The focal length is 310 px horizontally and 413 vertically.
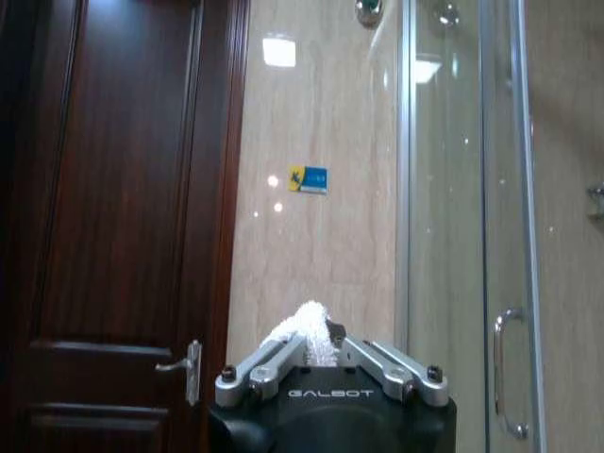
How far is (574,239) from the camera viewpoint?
1.00 m

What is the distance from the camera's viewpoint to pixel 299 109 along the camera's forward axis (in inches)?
38.34

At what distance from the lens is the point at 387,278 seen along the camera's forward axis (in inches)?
36.11

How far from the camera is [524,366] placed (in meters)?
0.51

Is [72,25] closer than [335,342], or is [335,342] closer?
[335,342]

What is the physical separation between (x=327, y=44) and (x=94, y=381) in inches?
43.58

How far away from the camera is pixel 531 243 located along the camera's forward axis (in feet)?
1.69

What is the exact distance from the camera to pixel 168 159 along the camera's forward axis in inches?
41.04

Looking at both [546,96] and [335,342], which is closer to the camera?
[335,342]

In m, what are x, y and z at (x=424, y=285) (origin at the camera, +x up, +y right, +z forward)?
(-0.116, 0.341, 0.881)

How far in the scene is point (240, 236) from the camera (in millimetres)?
921

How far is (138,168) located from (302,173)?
1.851 ft

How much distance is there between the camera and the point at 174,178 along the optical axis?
103.6cm

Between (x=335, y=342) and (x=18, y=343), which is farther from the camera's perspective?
(x=18, y=343)

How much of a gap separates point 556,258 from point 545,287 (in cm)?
8.7

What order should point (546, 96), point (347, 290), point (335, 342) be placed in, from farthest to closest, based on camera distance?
1. point (546, 96)
2. point (347, 290)
3. point (335, 342)

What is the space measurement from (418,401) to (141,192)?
1091 mm

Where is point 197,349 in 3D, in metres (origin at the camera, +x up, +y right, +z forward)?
(-0.280, -0.341, 0.968)

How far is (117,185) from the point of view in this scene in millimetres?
1024

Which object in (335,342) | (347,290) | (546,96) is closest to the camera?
(335,342)

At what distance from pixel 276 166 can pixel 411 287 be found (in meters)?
0.48

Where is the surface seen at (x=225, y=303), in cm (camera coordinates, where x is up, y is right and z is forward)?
(-15.7, -23.4, 89.2)

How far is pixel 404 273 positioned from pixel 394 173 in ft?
0.78
